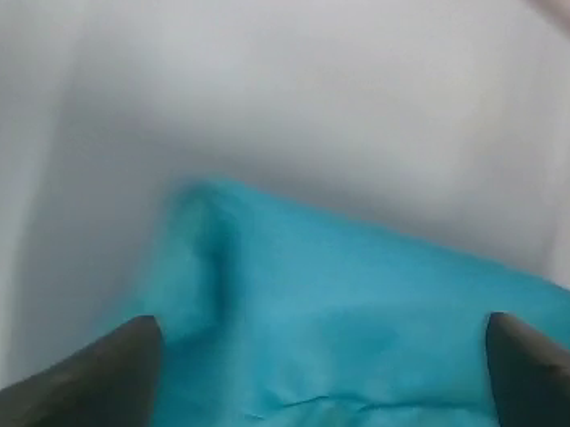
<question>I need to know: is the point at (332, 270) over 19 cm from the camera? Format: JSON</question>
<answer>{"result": true}</answer>
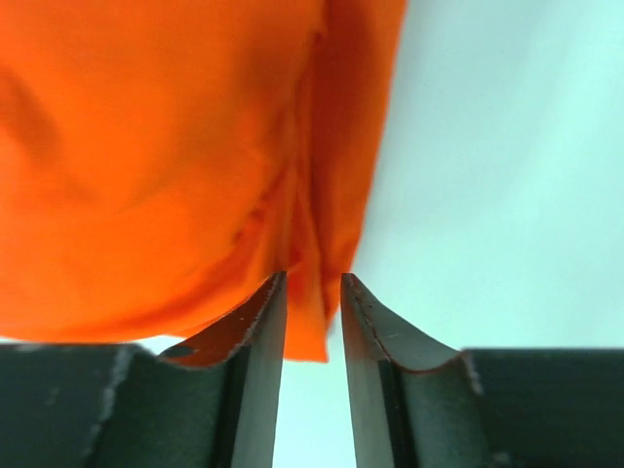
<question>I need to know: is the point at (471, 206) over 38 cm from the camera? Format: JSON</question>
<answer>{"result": false}</answer>
